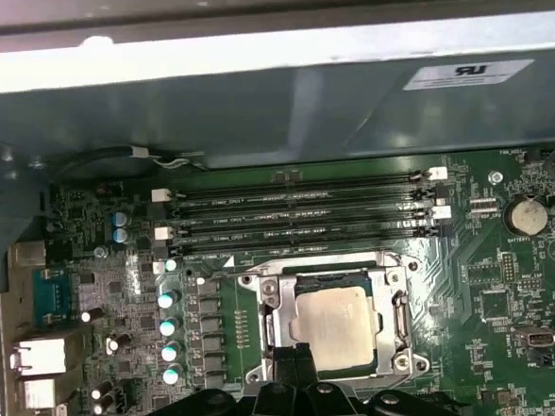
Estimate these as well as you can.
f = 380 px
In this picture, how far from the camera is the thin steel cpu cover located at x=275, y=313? Seen from the camera, the thin steel cpu cover located at x=275, y=313 lies at a depth of 0.203 m.
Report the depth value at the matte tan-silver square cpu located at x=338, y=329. The depth at the matte tan-silver square cpu located at x=338, y=329 is 0.201 m.
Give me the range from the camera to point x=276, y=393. The depth at point x=276, y=393 is 0.105 m.
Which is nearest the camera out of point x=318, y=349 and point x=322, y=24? Out of point x=318, y=349 and point x=322, y=24, closest to the camera is point x=322, y=24.
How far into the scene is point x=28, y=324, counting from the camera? The distance between the camera and point x=28, y=324 comes out to 0.190 m.
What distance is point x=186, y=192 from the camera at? The distance between the lens and point x=186, y=192 is 0.209 m.
